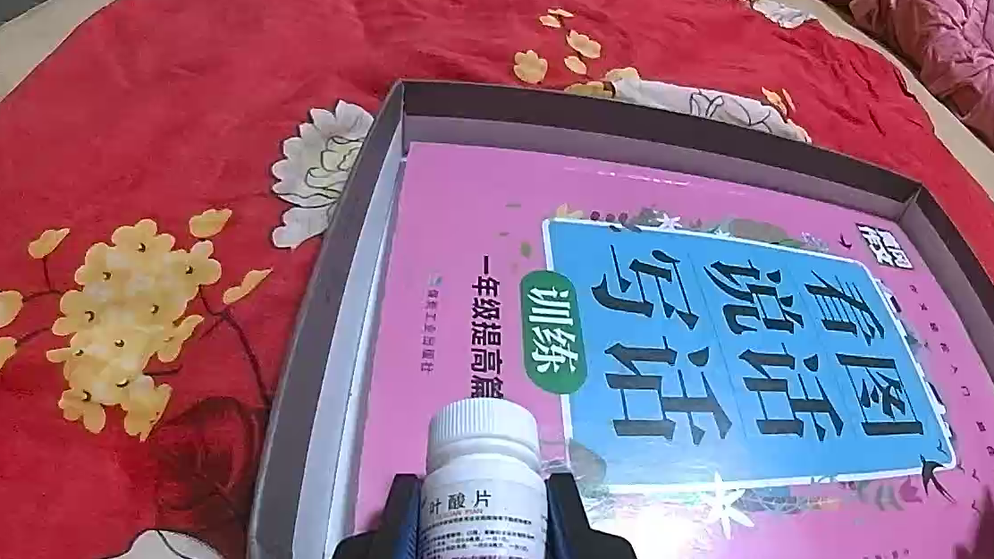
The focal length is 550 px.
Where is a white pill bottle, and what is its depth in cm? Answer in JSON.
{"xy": [483, 514], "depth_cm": 10.1}
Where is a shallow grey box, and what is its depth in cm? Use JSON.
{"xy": [349, 259], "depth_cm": 16.7}
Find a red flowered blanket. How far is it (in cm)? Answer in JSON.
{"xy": [45, 170], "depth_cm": 19.4}
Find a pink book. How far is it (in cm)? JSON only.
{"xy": [671, 368], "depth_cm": 17.3}
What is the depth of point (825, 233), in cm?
23.6
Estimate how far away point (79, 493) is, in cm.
12.5
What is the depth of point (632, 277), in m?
0.197
